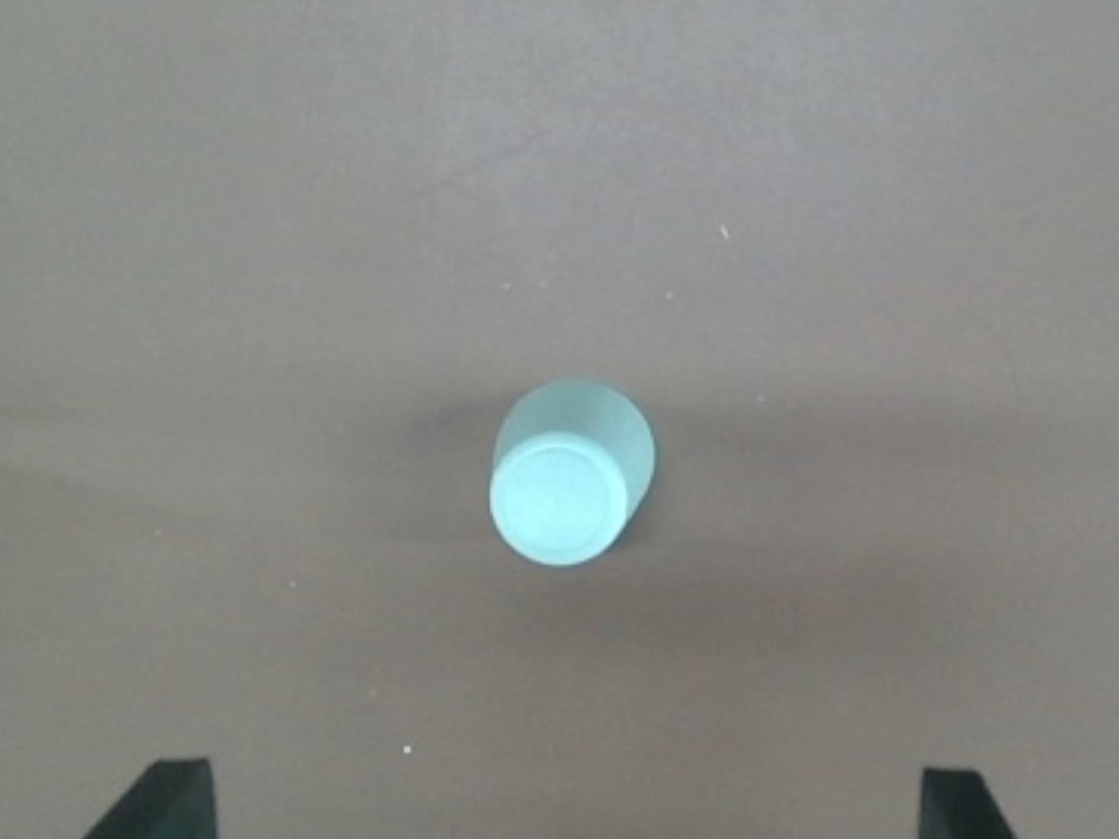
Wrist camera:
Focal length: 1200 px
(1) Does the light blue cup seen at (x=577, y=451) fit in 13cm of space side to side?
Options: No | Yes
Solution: Yes
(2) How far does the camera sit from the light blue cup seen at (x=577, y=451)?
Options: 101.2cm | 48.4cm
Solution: 48.4cm
